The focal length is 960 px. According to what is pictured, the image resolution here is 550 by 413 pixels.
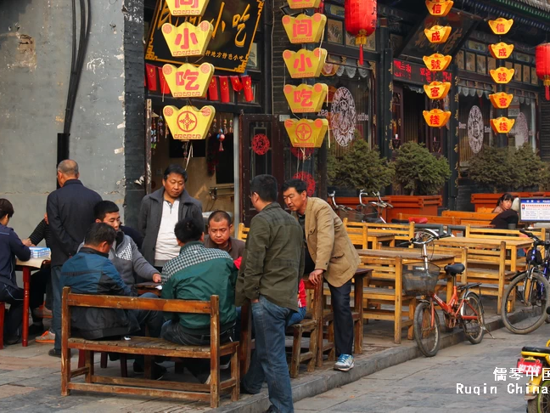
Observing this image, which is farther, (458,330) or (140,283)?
(458,330)

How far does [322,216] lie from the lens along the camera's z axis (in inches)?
311

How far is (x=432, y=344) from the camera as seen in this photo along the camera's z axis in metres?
9.44

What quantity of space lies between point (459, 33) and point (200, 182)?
7909 millimetres

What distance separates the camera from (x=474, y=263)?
1191 centimetres

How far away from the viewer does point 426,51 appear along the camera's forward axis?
69.1 feet

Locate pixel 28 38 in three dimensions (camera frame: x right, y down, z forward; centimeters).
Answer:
(-301, -205, 1173)

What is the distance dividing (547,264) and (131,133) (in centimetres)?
517

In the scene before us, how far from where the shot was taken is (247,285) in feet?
21.9

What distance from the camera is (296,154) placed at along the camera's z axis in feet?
49.6

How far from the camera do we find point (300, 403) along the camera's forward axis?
7.53 m

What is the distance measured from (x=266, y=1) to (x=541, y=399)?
1006 centimetres

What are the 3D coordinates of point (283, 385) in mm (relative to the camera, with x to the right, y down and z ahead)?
(63, 1257, 6738)

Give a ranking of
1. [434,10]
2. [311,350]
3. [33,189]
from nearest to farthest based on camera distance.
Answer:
[311,350]
[33,189]
[434,10]

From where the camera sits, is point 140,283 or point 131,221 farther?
point 131,221

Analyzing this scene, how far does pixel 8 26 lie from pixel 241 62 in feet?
11.9

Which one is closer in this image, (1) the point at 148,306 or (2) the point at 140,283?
(1) the point at 148,306

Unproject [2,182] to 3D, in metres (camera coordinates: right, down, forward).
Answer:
(-3.39, -0.30, 11.91)

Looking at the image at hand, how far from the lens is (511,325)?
35.1ft

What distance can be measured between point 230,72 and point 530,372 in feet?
28.8

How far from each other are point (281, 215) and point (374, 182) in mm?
10761

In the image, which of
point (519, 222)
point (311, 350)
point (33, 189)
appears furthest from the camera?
point (519, 222)

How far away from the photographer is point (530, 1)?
74.3ft
